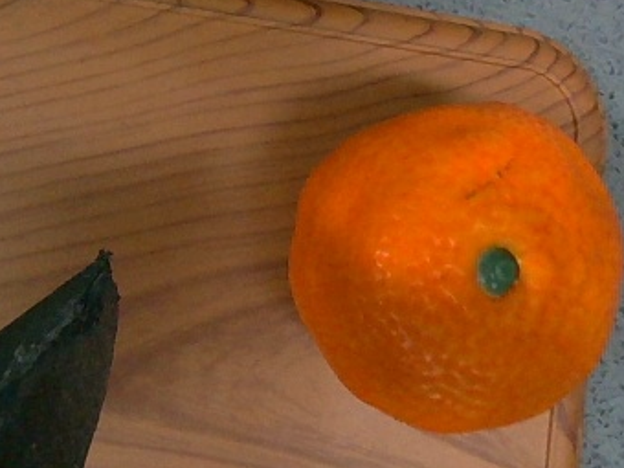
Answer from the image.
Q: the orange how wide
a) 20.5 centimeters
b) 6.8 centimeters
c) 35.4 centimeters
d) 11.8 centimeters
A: b)
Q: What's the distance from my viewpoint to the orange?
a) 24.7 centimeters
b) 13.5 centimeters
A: b)
